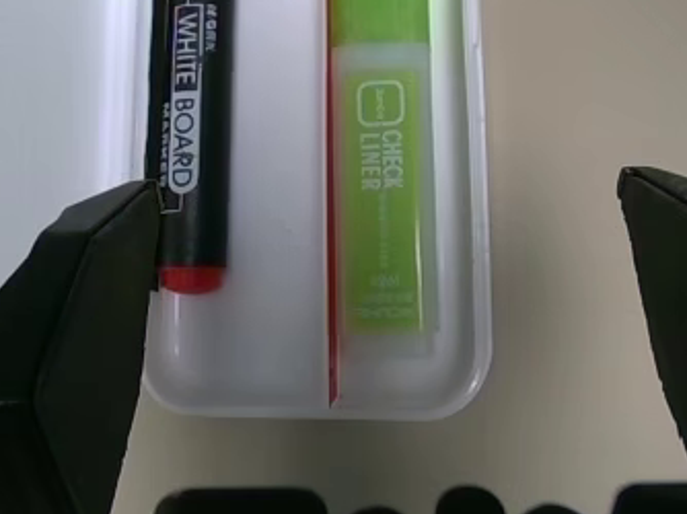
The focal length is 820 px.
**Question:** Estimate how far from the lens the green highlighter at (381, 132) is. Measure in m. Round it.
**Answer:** Approx. 0.20 m.

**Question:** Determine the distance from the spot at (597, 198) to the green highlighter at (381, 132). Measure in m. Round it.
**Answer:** Approx. 0.06 m.

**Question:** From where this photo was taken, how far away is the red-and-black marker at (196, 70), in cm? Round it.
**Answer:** Approx. 20 cm.

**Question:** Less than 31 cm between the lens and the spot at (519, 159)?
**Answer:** Yes.

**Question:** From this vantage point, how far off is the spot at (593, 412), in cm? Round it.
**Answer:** Approx. 20 cm.

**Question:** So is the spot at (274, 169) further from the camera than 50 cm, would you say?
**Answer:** No.

